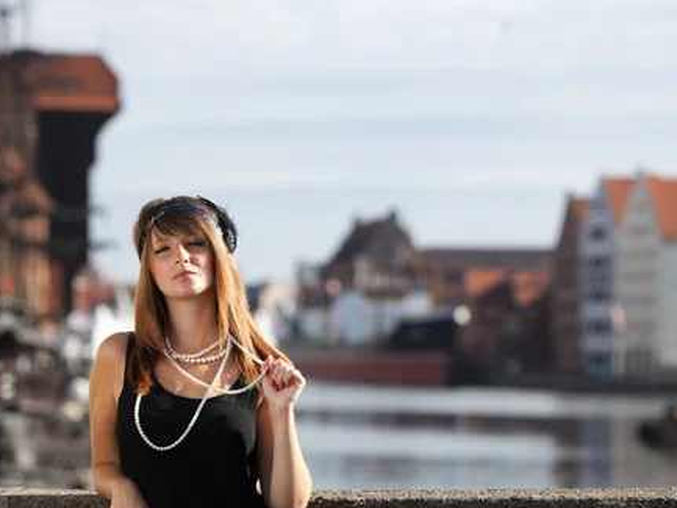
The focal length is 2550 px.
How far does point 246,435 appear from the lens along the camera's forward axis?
20.4 feet

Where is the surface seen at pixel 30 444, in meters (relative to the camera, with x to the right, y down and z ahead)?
(-7.00, 4.34, 58.21)

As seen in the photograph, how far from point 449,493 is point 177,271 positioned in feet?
7.31

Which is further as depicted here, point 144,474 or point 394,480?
point 394,480

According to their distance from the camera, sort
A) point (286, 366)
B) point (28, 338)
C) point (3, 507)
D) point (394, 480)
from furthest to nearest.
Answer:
1. point (394, 480)
2. point (28, 338)
3. point (3, 507)
4. point (286, 366)

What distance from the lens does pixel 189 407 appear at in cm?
621

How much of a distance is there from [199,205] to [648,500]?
8.11ft

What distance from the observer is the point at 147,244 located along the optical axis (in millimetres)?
6433

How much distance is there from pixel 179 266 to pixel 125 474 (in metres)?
0.53

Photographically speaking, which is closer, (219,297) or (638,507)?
(219,297)

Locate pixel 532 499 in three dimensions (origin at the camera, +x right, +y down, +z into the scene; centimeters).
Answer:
(62, 79, 821)

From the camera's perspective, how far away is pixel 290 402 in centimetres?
614

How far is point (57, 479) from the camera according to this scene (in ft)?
168

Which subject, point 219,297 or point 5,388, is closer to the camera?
point 219,297

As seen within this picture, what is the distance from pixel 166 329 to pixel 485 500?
2050mm

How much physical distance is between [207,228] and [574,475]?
238 feet

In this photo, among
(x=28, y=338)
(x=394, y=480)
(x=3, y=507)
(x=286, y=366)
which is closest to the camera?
(x=286, y=366)

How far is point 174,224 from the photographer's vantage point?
21.0ft

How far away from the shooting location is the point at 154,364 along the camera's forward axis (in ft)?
20.6

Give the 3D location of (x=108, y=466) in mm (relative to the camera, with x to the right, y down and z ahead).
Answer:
(-572, 529, 6369)

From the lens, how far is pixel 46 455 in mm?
59981

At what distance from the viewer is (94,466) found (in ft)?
20.9

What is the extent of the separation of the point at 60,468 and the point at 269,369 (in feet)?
164
